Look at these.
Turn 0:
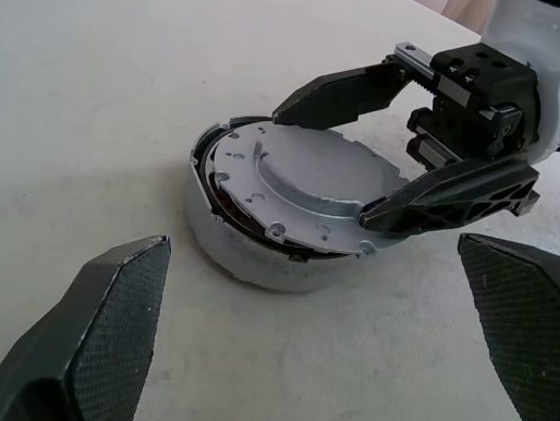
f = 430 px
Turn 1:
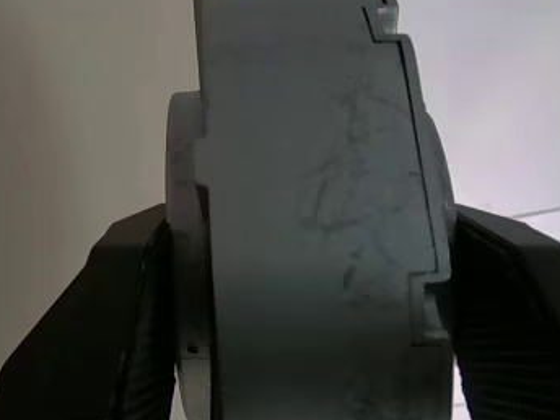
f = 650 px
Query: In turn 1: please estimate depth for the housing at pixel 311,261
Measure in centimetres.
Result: 7.7 centimeters
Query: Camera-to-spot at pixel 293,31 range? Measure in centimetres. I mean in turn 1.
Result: 9.2 centimeters
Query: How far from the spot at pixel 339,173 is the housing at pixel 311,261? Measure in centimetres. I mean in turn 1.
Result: 1.2 centimeters
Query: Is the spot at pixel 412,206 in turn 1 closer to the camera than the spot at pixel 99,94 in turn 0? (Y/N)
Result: Y
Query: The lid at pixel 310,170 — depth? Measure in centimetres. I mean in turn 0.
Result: 18.8 centimeters
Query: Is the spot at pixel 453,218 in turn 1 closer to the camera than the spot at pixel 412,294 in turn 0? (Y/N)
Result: Y
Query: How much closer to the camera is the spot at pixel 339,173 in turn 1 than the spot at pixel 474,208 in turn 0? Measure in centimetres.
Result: 8.9 centimeters
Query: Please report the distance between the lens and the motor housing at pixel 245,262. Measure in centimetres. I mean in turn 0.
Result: 17.1 centimeters
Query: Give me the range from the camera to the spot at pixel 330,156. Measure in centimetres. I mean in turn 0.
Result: 20.2 centimeters
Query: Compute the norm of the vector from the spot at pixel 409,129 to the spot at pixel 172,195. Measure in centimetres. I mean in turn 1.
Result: 3.4 centimeters
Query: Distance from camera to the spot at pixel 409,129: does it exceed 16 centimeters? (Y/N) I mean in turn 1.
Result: N
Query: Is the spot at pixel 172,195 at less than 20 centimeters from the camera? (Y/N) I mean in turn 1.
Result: Y
